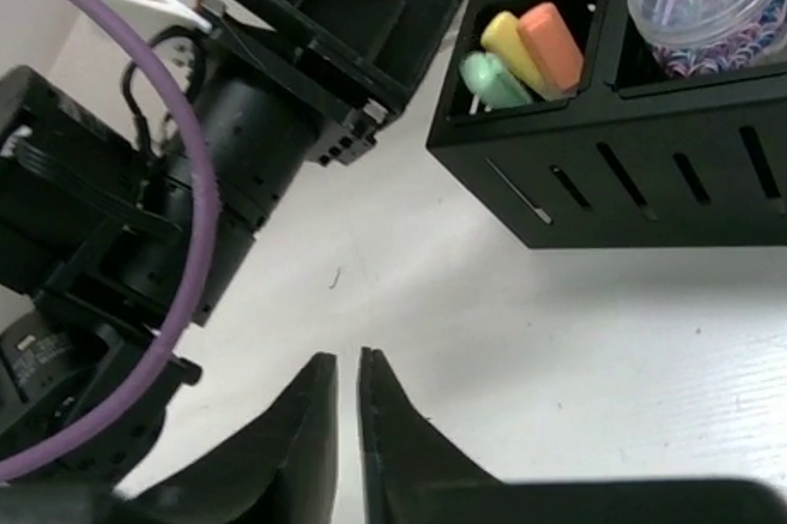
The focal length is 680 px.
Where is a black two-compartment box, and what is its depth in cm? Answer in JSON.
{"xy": [729, 160], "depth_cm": 29.9}
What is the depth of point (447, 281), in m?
0.49
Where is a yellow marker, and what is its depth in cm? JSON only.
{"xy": [500, 40], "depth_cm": 37.8}
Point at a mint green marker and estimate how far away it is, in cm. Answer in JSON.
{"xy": [485, 74], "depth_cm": 37.0}
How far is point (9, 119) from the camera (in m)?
0.22
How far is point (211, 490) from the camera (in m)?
0.07
